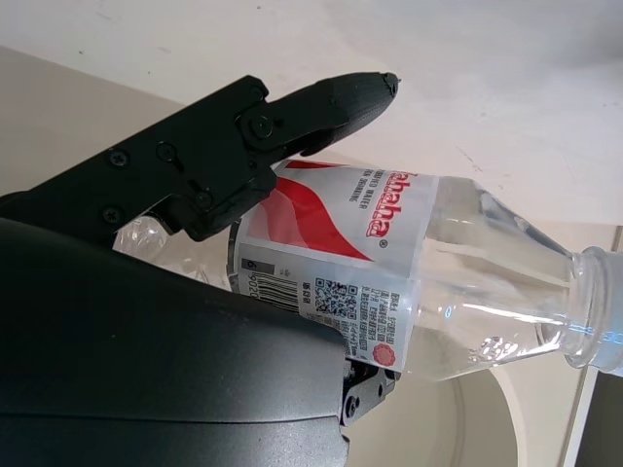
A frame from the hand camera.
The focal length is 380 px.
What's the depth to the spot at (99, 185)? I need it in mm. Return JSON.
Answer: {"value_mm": 70}
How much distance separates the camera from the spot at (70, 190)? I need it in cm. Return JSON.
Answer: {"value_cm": 6.8}
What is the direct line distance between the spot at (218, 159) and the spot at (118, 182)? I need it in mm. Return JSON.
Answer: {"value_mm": 21}
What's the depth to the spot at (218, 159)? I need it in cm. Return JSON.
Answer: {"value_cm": 8.3}
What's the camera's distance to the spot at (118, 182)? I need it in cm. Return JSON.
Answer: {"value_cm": 7.2}
